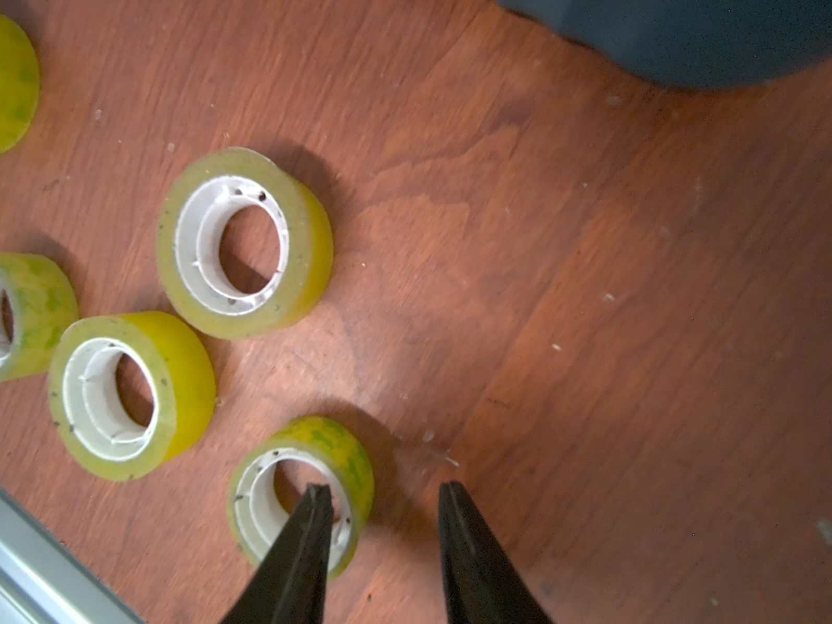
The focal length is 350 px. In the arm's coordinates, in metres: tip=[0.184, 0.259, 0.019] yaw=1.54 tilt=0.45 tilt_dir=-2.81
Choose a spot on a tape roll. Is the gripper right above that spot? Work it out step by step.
Tape roll: at (232, 180)
Where the gripper would land: (401, 484)
Offset right in the image ≈ -0.046 m
Offset up in the image ≈ 0.083 m
Image right, in the arm's axes = (cos(yaw), sin(yaw)) = (cos(1.54), sin(1.54)) = (0.031, 1.000)
Image up, in the arm's axes = (-sin(yaw), cos(yaw)) = (-1.000, 0.031)
Move = offset right × image right + offset up × image up = -0.046 × (0.031, 1.000) + 0.083 × (-1.000, 0.031) = (-0.084, -0.043) m
Goal = tip + move = (0.184, 0.259) + (-0.084, -0.043) = (0.100, 0.216) m
Distance to move = √((-0.084)² + (-0.043)²) = 0.094 m
Lined up (within 0.02 m)? 0.094 ≥ 0.02, so no
